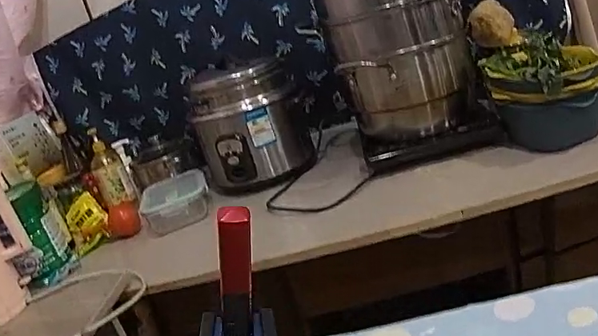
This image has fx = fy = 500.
From the image, the width of the steel rice cooker is estimated at 0.207 m.
When the steel rice cooker and the stacked steamer pot are compared by camera distance, the farther is the steel rice cooker.
